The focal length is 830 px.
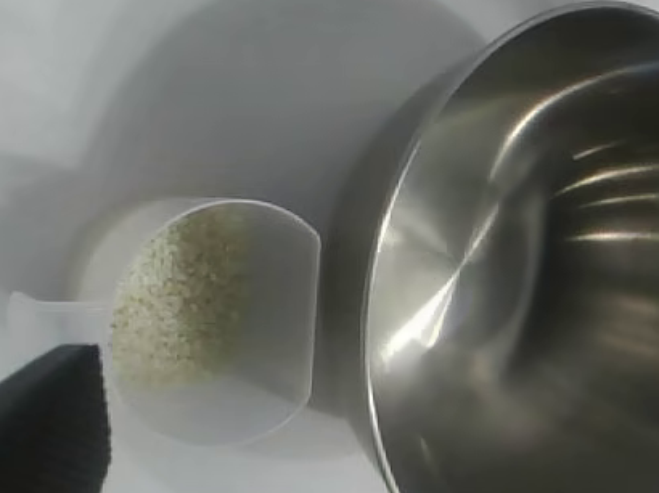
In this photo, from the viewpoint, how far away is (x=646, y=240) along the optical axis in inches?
14.06

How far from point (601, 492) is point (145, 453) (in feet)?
0.604

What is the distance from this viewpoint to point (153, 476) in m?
0.334

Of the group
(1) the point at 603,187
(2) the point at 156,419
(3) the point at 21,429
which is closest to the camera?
(3) the point at 21,429

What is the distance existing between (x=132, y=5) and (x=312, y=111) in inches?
3.25

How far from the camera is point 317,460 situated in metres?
0.371

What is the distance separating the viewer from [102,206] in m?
0.310

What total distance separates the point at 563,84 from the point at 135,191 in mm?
175

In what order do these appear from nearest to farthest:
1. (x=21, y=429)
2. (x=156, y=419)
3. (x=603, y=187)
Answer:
(x=21, y=429) < (x=156, y=419) < (x=603, y=187)

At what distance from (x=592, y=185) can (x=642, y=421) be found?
0.105 m

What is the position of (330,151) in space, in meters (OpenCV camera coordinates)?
(0.000, -0.041, 0.355)

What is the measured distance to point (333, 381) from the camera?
362 mm

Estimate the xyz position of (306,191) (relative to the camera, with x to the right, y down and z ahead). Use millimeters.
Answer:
(-10, -23, 352)

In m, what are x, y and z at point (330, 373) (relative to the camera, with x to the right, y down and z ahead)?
(0.001, 0.054, 0.360)

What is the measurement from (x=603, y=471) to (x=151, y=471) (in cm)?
18.4

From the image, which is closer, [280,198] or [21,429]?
[21,429]

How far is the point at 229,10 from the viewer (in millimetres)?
326

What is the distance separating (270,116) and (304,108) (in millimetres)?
16

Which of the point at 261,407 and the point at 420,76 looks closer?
the point at 261,407

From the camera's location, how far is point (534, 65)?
12.78 inches

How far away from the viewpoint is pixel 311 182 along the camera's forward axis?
0.353 meters

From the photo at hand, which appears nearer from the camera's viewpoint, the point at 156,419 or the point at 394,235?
the point at 156,419

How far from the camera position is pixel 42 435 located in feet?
0.353
